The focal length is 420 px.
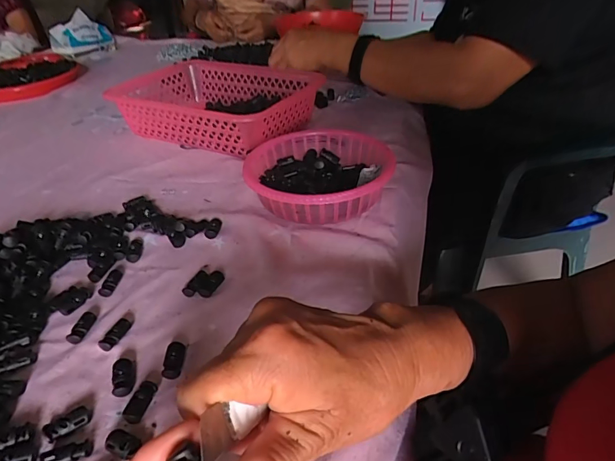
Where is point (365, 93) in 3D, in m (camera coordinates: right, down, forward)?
(0.105, -0.245, 0.755)

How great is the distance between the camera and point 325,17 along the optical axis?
108.5cm

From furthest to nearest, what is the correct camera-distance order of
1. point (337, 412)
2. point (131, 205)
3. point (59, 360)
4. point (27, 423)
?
point (131, 205) → point (59, 360) → point (27, 423) → point (337, 412)

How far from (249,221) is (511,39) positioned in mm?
413

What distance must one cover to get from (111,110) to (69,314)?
51.5 centimetres

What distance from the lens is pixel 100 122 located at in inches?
28.91

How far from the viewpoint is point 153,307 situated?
1.214 ft

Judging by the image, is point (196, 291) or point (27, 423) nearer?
point (27, 423)

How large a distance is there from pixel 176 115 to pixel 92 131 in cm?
21.4

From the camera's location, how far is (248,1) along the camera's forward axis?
1.177m

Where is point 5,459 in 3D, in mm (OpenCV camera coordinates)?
(-186, 142, 260)

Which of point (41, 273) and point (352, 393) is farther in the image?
point (41, 273)

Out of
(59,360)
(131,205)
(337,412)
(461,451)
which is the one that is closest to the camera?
(337,412)

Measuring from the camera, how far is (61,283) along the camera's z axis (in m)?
0.400

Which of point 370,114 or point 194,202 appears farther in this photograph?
point 370,114

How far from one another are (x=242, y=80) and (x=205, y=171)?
0.224 metres

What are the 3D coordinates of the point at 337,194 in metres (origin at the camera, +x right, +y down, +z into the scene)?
(0.030, -0.035, 0.412)

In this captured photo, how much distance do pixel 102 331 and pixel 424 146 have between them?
48.1 cm

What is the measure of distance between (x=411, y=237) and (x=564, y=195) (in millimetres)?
330

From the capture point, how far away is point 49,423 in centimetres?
28.4

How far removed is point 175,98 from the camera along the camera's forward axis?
2.435ft

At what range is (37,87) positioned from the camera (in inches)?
33.04

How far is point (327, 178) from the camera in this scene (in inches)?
19.85
